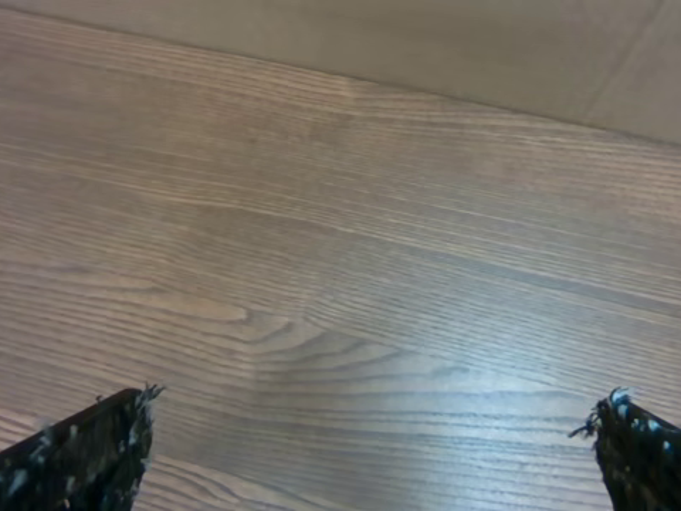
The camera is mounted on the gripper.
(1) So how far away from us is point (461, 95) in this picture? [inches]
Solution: Approximately 17.6 in.
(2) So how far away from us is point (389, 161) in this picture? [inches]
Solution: Approximately 17.1 in.
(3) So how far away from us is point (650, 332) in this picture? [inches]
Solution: Approximately 14.1 in.
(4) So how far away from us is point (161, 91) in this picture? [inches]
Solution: Approximately 19.0 in.
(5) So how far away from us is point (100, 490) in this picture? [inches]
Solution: Approximately 3.3 in.
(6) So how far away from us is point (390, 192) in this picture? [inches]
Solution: Approximately 16.6 in.
